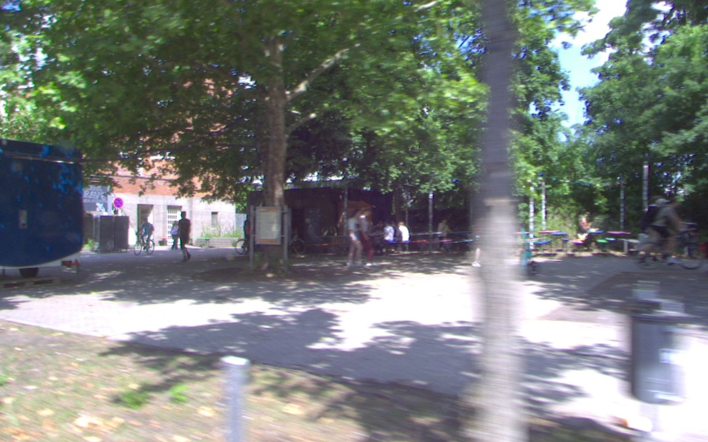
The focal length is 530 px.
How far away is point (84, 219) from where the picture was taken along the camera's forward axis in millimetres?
12718

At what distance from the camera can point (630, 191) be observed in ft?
85.4

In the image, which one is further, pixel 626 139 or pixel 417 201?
pixel 417 201

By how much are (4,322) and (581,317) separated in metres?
8.02

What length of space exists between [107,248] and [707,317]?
27437 millimetres

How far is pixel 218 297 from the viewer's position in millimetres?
9643

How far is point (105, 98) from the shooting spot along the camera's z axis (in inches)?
366

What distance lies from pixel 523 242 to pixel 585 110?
30.9 metres

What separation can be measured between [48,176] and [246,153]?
36.3 feet

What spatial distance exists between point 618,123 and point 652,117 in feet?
15.2

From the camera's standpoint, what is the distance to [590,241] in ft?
66.7

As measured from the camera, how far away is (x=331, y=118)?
2241 centimetres

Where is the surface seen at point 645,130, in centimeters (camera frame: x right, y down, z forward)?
(1255, -374, 2194)

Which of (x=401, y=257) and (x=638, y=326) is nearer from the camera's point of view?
(x=638, y=326)

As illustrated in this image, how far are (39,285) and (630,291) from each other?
1212cm

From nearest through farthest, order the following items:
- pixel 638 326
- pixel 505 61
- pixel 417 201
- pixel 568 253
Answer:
pixel 505 61
pixel 638 326
pixel 568 253
pixel 417 201

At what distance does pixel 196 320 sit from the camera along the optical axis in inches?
294

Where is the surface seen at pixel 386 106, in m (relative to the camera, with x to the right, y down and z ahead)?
(0.62, -2.04, 9.77)

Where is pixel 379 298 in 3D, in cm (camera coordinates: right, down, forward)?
(46, 129, 922)

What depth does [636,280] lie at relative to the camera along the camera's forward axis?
1116 cm

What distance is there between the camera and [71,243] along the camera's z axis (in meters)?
12.5

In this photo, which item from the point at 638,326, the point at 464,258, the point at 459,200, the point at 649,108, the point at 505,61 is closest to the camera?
the point at 505,61

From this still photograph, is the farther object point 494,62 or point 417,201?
point 417,201
